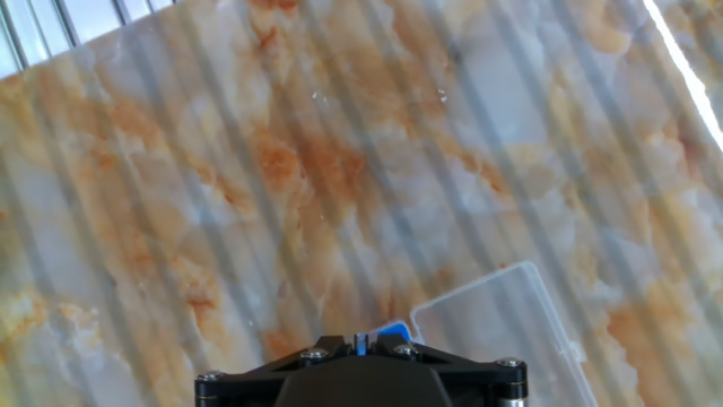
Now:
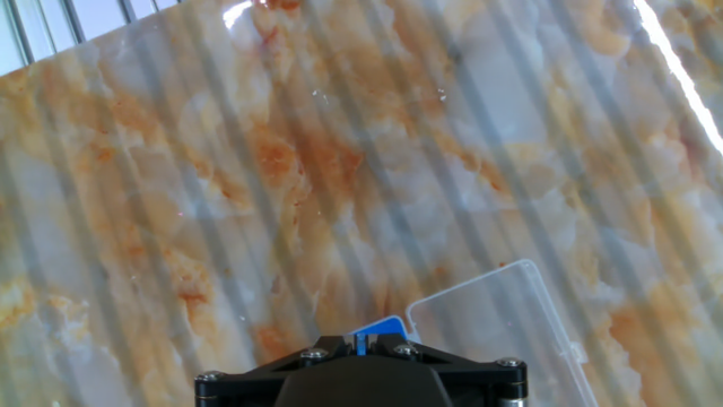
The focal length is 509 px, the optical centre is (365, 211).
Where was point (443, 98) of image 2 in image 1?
[443, 99]
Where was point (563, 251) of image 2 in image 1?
[562, 251]
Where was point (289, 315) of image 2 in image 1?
[296, 319]
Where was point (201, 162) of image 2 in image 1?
[203, 167]
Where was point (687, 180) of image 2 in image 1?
[684, 179]
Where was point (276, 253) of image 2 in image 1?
[280, 258]
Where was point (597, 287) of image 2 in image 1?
[595, 286]
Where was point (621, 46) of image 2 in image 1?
[622, 44]
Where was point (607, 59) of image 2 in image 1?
[607, 57]
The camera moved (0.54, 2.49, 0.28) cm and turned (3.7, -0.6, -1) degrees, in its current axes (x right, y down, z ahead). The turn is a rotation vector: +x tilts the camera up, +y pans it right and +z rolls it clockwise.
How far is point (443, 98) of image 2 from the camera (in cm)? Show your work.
Match in image 1: (443, 99)
Lens distortion: small
Without the rotation = (443, 99) rotated by (-3.7, 0.6, 1) degrees = (449, 134)
Parallax in y = 134 - 98 = 36 px
Pixels from centre = 134 - 211 = -77 px
Depth = (focal length * move down - pixels from centre * move ahead) / parallax = (509 * 2.49 - (-77) * 0.28) / 36 = (1267.41 - (-21.56)) / 36 = 1288.97 / 36 = 35.8 cm
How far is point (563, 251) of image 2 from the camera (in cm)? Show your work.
Match in image 1: (562, 251)
Lens distortion: small
Without the rotation = (562, 251) rotated by (-3.7, 0.6, 1) degrees = (569, 288)
Parallax in y = 288 - 251 = 37 px
Pixels from centre = 288 - 211 = 77 px
Depth = (focal length * move down - pixels from centre * move ahead) / parallax = (509 * 2.49 - 77 * 0.28) / 37 = (1267.41 - 21.56) / 37 = 1245.85 / 37 = 33.7 cm
